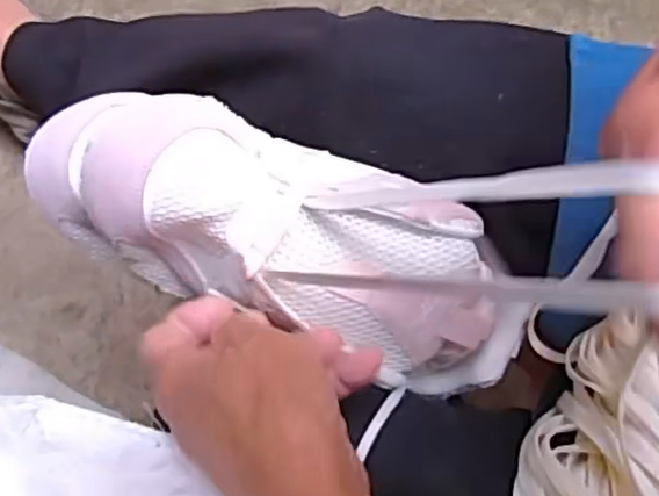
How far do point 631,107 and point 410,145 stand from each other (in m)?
0.163

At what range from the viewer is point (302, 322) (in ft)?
1.127

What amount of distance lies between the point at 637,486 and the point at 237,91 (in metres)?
0.291

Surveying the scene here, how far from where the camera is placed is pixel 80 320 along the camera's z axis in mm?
702

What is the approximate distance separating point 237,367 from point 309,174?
0.117 meters

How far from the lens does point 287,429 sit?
0.836 ft

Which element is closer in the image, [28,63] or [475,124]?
[475,124]

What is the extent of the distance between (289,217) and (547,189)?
0.130 metres

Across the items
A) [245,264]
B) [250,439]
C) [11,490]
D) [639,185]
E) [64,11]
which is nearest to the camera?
[639,185]

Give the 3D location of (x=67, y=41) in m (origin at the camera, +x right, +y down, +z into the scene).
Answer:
(-0.208, -0.164, 0.607)

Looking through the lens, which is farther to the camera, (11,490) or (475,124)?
(475,124)

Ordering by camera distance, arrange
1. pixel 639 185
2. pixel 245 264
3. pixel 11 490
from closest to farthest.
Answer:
pixel 639 185 → pixel 11 490 → pixel 245 264

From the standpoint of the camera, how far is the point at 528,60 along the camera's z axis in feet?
1.235

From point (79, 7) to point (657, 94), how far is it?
0.656 m

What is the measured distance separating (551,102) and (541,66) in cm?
2.1

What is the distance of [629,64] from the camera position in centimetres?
37.7

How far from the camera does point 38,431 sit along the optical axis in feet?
0.992

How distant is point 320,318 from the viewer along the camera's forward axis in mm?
345

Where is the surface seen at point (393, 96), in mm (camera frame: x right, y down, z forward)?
(30, -71, 368)

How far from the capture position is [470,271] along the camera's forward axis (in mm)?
358

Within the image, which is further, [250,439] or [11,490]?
[11,490]

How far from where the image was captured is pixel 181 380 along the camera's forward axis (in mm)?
281

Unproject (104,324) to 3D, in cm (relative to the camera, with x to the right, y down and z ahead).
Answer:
(-20.4, 7.0, 70.1)
